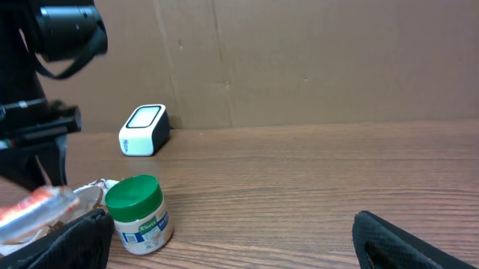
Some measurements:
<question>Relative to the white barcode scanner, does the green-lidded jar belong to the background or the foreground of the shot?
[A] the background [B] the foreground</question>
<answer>[B] the foreground</answer>
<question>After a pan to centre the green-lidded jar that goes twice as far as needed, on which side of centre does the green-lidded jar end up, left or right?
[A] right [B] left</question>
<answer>[A] right</answer>
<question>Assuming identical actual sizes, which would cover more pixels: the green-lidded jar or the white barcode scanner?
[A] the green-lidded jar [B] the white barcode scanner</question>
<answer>[A] the green-lidded jar</answer>
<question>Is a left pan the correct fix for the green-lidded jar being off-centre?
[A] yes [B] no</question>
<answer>[A] yes</answer>
